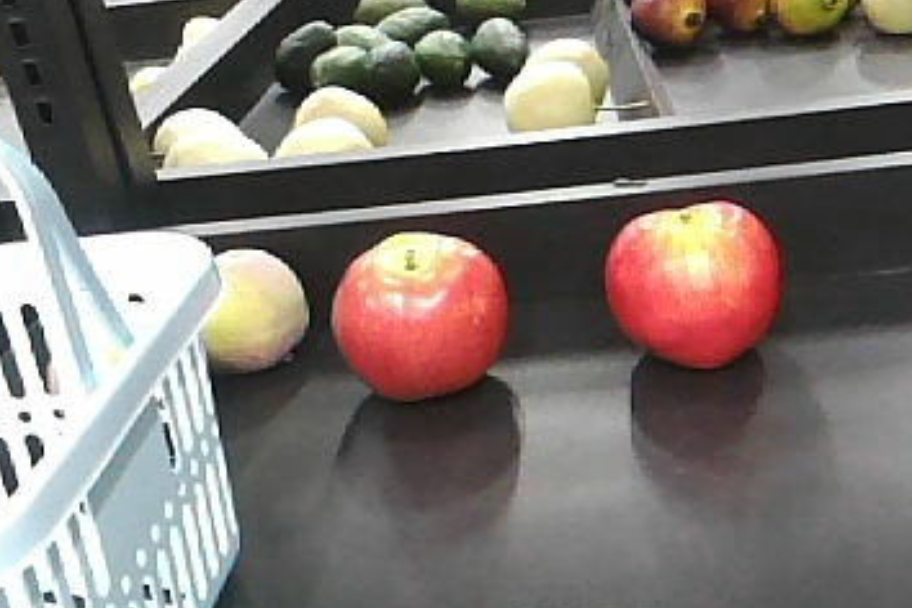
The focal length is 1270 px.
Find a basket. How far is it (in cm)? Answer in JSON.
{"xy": [3, 537], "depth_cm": 35.6}
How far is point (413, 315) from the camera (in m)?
0.684
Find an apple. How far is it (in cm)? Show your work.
Pixel: (421, 305)
Edges: (331, 316), (506, 316)
Apparent size = 506 - 331 = 175 px
Physical size ≈ 9.7 cm
Distance from the camera = focal length × physical size / apparent size = 1270 × 9.7 / 175 = 70.4 cm
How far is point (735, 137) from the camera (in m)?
0.895
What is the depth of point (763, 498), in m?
0.604
